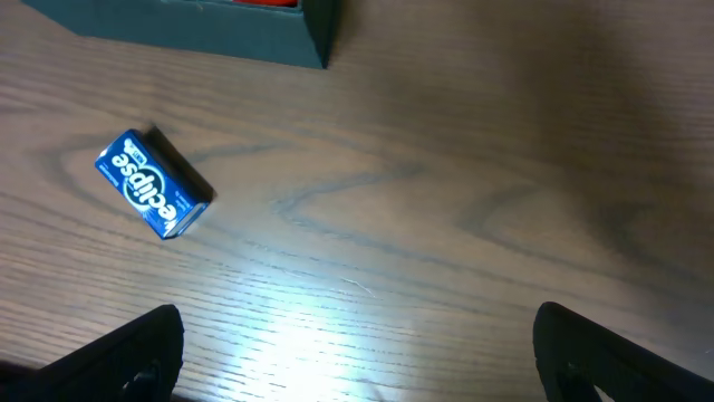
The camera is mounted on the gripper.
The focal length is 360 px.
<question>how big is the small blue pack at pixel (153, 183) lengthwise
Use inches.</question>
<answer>3.1 inches.</answer>
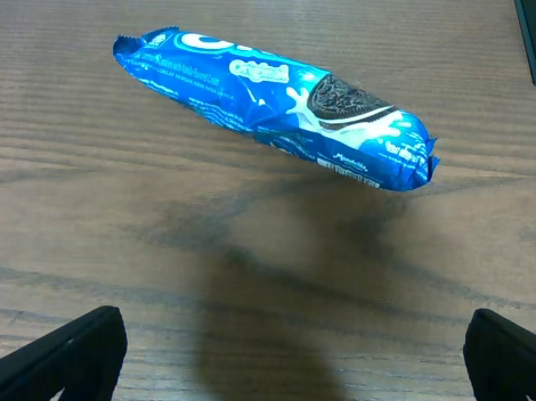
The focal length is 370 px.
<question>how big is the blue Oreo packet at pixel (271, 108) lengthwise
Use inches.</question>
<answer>7.2 inches.</answer>
